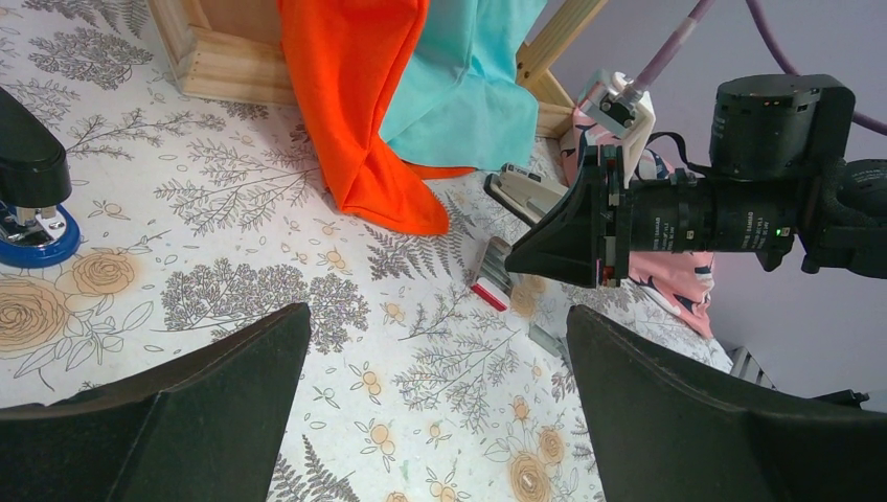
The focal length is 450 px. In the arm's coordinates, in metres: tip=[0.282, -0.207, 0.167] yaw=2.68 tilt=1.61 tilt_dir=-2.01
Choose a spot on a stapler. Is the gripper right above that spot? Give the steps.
Stapler: pixel (38, 227)
Going straight down, the gripper lands at: (280, 450)
Gap right in the picture ≈ -0.150 m
Gap up in the picture ≈ 0.074 m
Picture right, in the arm's axes = (cos(yaw), sin(yaw)) = (cos(2.68), sin(2.68)) = (-0.895, 0.445)
Picture up, in the arm's axes = (-sin(yaw), cos(yaw)) = (-0.445, -0.895)
Move = gap right · picture right + gap up · picture up = -0.150 · (-0.895, 0.445) + 0.074 · (-0.445, -0.895) = (0.101, -0.133) m
Target = tip + move = (0.282, -0.207) + (0.101, -0.133) = (0.383, -0.340) m
Distance to move = √(0.101² + (-0.133)²) = 0.167 m
Lined up (within 0.02 m)? 0.167 ≥ 0.02, so no
